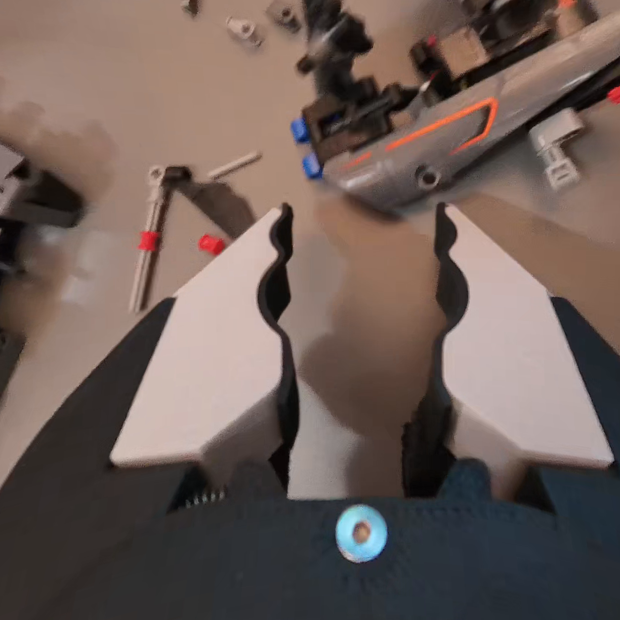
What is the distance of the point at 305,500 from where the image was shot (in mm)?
57

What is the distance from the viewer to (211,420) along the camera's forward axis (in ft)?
0.24

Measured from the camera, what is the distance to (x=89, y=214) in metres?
0.20

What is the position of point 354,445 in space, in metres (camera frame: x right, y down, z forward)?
(0.019, 0.049, 0.161)

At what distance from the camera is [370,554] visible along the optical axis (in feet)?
0.18

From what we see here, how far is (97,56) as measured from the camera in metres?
0.20

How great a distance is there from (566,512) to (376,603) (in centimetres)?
2.8

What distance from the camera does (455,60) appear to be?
120mm

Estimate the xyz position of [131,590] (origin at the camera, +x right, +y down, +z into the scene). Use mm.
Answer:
(-18, 30, 53)

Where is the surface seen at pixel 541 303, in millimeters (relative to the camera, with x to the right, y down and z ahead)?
(51, -2, 84)

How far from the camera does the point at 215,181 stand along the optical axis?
179mm

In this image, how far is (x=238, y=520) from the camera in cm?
5.6

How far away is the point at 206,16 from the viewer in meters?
0.18
